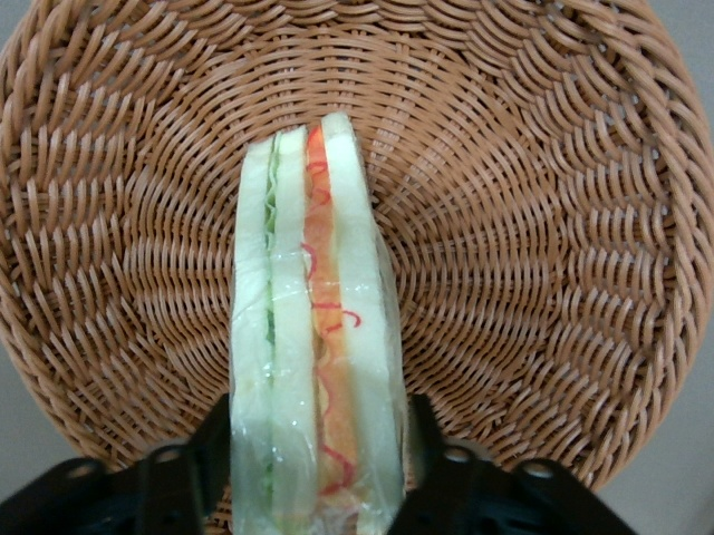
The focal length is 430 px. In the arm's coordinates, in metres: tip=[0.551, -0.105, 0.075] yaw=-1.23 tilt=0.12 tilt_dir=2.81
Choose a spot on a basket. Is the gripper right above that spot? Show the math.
Basket: pixel (533, 133)
Going straight down, the gripper lands at: (327, 411)
Error right in the picture ≈ 0.085 m
Error up in the picture ≈ 0.102 m
Picture right, in the arm's axes = (cos(yaw), sin(yaw)) = (cos(-1.23), sin(-1.23)) = (0.334, -0.942)
Picture up, in the arm's axes = (-sin(yaw), cos(yaw)) = (0.942, 0.334)
Move = error right · picture right + error up · picture up = 0.085 · (0.334, -0.942) + 0.102 · (0.942, 0.334) = (0.124, -0.046) m
New position = tip + move = (0.551, -0.105) + (0.124, -0.046) = (0.675, -0.151) m
Distance to move = √(0.124² + (-0.046)²) = 0.132 m
Lined up (within 0.02 m)? 0.132 ≥ 0.02, so no
